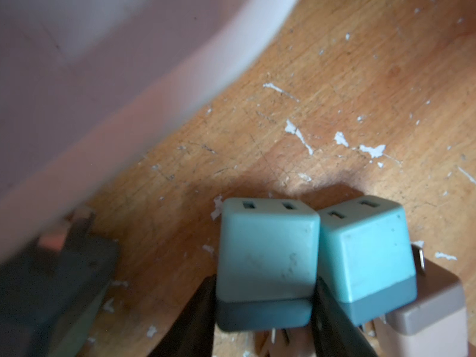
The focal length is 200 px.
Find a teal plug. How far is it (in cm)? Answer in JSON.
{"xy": [266, 278], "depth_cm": 7.7}
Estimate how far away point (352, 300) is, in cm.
8.6
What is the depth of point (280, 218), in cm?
7.7
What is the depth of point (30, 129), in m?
0.075
